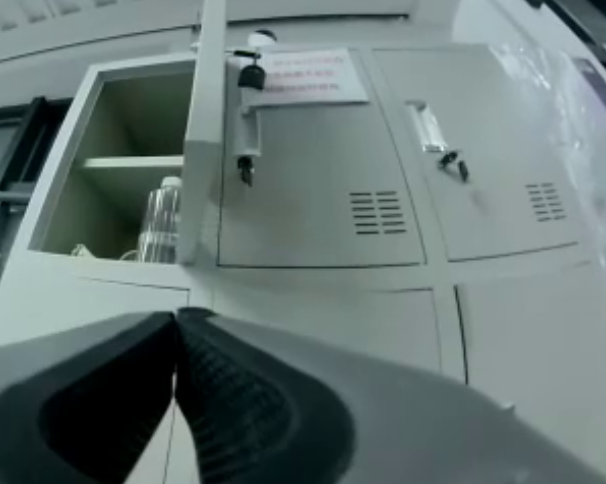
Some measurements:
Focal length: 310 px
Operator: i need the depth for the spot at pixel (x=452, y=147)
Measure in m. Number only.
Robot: 0.492
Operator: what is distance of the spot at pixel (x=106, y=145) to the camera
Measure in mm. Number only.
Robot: 547
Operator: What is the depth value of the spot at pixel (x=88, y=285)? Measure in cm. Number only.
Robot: 33.9
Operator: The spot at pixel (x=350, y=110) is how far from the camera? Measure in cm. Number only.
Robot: 49.5
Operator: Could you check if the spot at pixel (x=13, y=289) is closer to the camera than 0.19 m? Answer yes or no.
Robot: No
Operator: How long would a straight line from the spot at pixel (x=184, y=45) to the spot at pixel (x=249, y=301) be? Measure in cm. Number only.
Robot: 131.4
